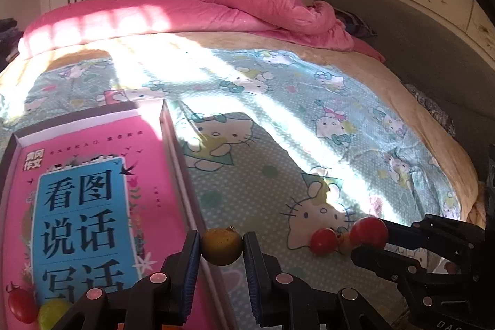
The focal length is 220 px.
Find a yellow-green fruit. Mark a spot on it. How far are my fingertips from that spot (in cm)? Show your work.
Where the fingertips would meet: pixel (223, 238), depth ≈ 13.1 cm
Yellow-green fruit: pixel (222, 245), depth ≈ 11.0 cm
Forward = object depth − fingertip depth = 11.0 − 13.1 = -2.1 cm
Right of the fingertips ≈ -0.1 cm
Down from the fingertips ≈ -0.1 cm
Straight-line distance = √(forward² + right² + down²) = √((-2.1)² + (-0.1)² + (-0.1)²) = 2.1 cm
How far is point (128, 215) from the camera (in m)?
0.18
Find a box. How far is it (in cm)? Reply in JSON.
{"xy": [178, 152], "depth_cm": 20.0}
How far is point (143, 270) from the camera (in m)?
0.15
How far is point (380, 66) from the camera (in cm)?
87.6
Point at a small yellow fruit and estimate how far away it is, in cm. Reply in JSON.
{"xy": [344, 243], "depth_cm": 19.1}
